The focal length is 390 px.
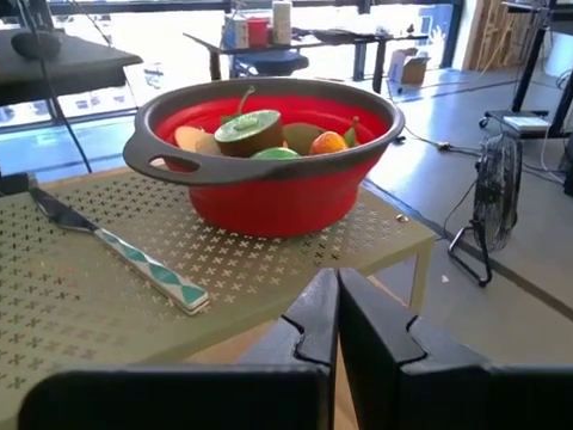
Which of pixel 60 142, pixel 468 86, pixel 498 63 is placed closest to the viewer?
pixel 60 142

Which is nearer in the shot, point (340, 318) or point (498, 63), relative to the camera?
point (340, 318)

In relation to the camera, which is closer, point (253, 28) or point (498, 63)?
point (253, 28)

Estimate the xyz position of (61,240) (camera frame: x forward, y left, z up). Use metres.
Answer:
(0.286, 0.163, -0.019)

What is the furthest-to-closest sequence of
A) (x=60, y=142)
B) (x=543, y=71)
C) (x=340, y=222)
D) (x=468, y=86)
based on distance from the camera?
(x=468, y=86), (x=543, y=71), (x=60, y=142), (x=340, y=222)

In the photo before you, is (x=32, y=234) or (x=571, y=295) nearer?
(x=32, y=234)

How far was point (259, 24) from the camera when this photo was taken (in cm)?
205.4

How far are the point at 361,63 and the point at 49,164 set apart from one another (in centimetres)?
278.9

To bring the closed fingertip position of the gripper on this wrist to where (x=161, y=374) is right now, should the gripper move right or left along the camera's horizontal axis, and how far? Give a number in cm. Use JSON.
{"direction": "left", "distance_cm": 2.7}

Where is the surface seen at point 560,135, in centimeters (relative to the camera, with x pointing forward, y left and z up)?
(290.1, -215.1, 62.3)

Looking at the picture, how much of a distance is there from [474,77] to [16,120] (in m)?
4.90

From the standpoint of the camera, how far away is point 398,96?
398.1 cm

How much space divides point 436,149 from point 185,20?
2.33m

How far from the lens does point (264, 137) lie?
255 millimetres

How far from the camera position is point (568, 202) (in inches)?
90.83

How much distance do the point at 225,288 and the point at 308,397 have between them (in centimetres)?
21.5

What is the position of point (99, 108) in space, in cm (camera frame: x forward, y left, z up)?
(336.9, 159.6, 91.6)

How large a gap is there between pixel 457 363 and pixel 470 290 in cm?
182.1

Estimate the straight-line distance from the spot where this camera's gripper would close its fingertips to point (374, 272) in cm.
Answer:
17.5

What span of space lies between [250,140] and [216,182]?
0.06 m

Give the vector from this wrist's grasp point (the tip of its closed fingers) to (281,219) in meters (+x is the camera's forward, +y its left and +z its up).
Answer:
(0.156, 0.019, 0.016)

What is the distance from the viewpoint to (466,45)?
15.144 ft

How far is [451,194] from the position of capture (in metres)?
2.31

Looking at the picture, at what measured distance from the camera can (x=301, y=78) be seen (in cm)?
37.7

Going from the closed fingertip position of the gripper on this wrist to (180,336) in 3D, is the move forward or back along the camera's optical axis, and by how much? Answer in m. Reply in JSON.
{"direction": "forward", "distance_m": 0.104}

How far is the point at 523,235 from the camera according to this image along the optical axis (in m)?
2.01

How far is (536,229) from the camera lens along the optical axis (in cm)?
205.7
